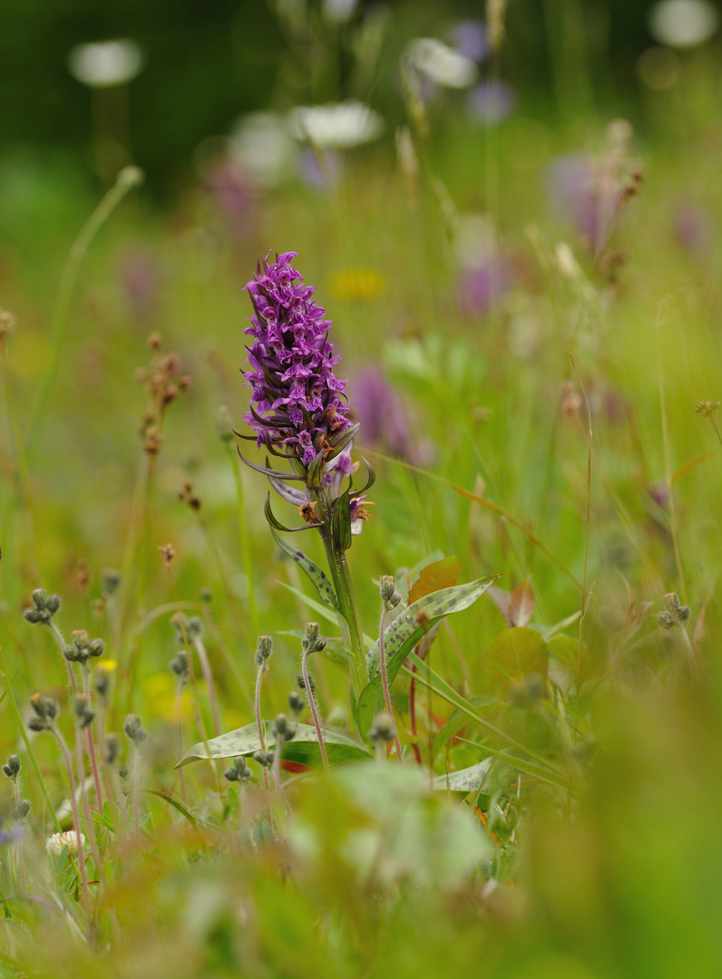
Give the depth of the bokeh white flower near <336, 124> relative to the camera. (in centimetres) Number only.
68.1
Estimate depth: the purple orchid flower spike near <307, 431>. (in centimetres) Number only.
36.3
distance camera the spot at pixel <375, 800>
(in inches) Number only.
11.1
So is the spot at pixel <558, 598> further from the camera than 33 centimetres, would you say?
Yes.
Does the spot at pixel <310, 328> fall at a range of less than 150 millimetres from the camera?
No.
